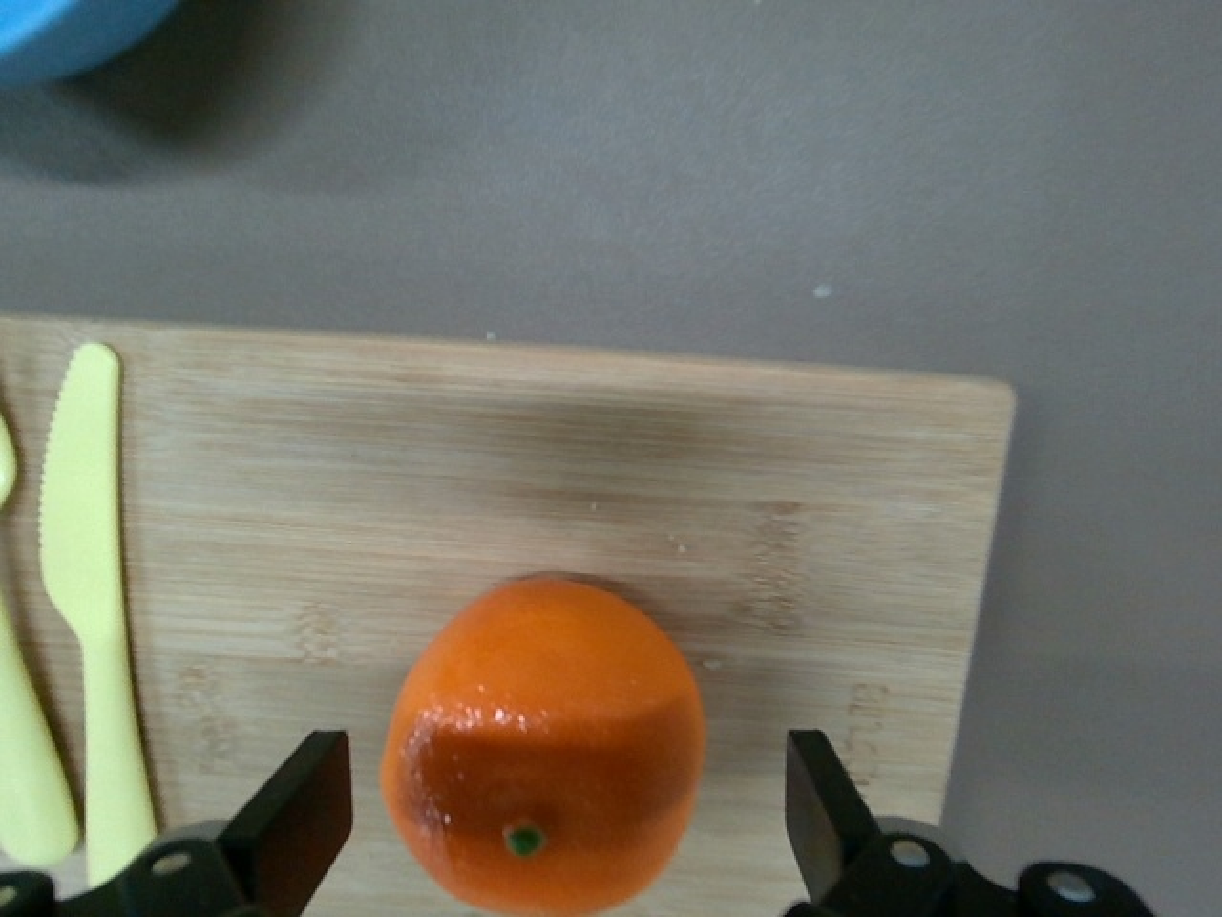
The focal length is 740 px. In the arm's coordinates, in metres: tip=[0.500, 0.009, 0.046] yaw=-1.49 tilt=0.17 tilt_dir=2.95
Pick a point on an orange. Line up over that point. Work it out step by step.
Orange: at (545, 755)
Spot straight below the gripper: (570, 746)
Error right in the image ≈ -0.003 m
Error up in the image ≈ 0.007 m
Image right, in the arm's axes = (cos(yaw), sin(yaw)) = (cos(-1.49), sin(-1.49)) = (0.081, -0.997)
Image up, in the arm's axes = (-sin(yaw), cos(yaw)) = (0.997, 0.081)
Move = error right × image right + error up × image up = -0.003 × (0.081, -0.997) + 0.007 × (0.997, 0.081) = (0.007, 0.004) m
New position = tip + move = (0.500, 0.009) + (0.007, 0.004) = (0.507, 0.013) m
Length of the move = √(0.007² + 0.004²) = 0.008 m
Lined up already (within 0.02 m)? 0.008 < 0.02, so yes
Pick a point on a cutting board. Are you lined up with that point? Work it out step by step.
Cutting board: at (329, 491)
Spot straight below the gripper: (570, 746)
Error right in the image ≈ -0.066 m
Error up in the image ≈ 0.049 m
Image right, in the arm's axes = (cos(yaw), sin(yaw)) = (cos(-1.49), sin(-1.49)) = (0.081, -0.997)
Image up, in the arm's axes = (-sin(yaw), cos(yaw)) = (0.997, 0.081)
Move = error right × image right + error up × image up = -0.066 × (0.081, -0.997) + 0.049 × (0.997, 0.081) = (0.044, 0.070) m
New position = tip + move = (0.500, 0.009) + (0.044, 0.070) = (0.544, 0.079) m
Length of the move = √(0.044² + 0.070²) = 0.083 m
Lined up (within 0.02 m)? 0.083 ≥ 0.02, so no
